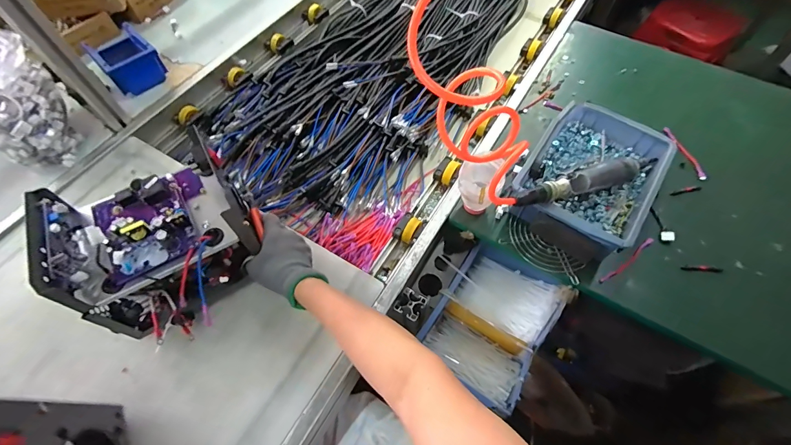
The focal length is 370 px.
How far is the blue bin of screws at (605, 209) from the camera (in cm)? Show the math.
Endpoints: (621, 115), (556, 246)
Actual size ≈ 24.4 cm
Size in pixels = √((621 − 556)² + (246 − 115)²) = 146 px
Depth = focal length × actual size / size in pixels = 370 × 24.4 / 146 = 61.8 cm
